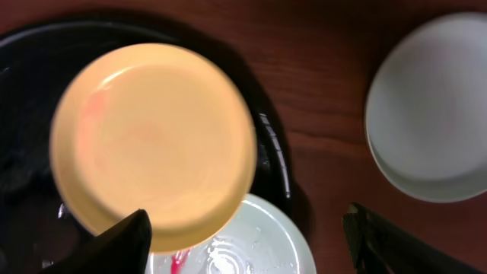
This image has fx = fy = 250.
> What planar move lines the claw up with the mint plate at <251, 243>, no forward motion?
1.0 centimeters right; 14.8 centimeters down
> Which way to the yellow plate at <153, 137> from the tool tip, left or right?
left
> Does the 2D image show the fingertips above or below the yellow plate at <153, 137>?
below
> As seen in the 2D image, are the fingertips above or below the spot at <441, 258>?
above
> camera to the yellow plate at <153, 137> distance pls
~24.7 centimeters
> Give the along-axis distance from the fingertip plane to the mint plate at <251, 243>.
~12.5 centimeters
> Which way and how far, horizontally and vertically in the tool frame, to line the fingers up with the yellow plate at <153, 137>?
8.9 centimeters left; 3.3 centimeters down
